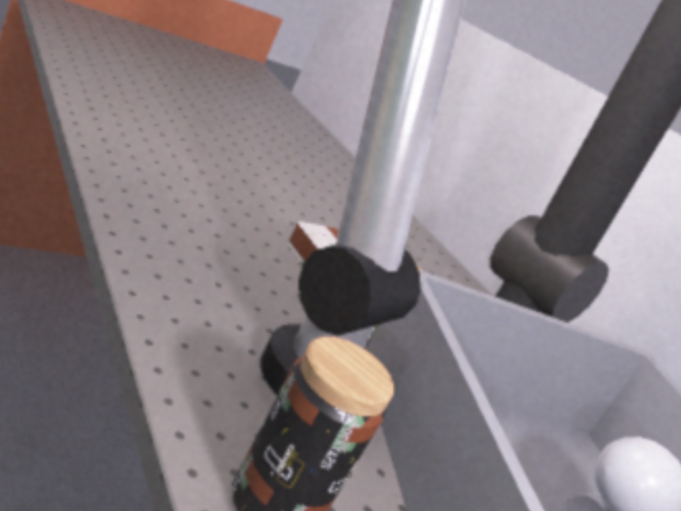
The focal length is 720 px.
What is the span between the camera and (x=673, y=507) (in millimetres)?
603

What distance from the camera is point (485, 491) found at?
55.3cm

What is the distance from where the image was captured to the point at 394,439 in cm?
69.5

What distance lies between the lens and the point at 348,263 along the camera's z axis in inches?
24.88

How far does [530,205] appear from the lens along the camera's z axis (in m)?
1.290

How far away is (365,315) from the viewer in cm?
62.7

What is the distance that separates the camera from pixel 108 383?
5.269 ft

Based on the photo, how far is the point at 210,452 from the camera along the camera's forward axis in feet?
1.917

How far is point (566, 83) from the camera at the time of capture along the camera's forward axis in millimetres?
1259
